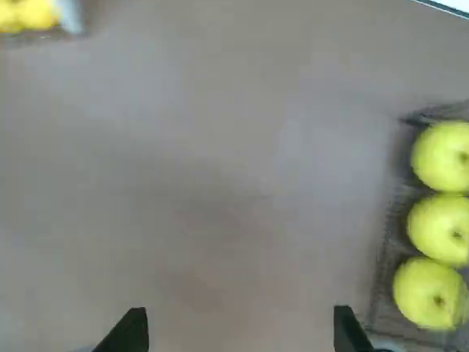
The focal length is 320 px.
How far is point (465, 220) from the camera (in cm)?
46.7
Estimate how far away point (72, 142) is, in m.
0.622
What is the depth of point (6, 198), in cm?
64.2
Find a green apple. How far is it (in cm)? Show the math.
Pixel: (457, 157)
Endpoints: (453, 191), (458, 121)
Size in the image = √((458 − 453)² + (191 − 121)²) = 70 px
Real size ≈ 10.5 cm
Distance from the camera = focal length × real size / size in the image = 320 × 10.5 / 70 = 48.0 cm
